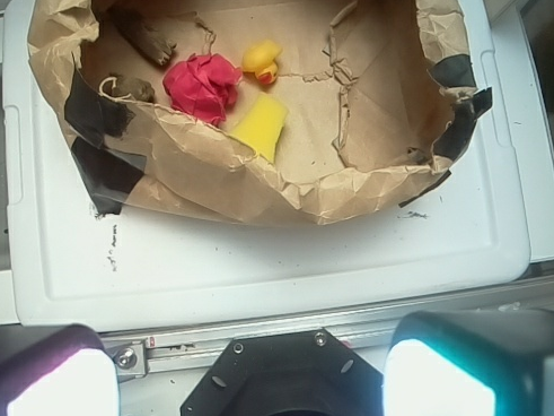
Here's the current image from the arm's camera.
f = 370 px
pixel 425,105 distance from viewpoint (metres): 0.297
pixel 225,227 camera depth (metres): 0.289
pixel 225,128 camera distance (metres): 0.297
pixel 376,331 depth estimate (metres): 0.291
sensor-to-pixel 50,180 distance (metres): 0.281
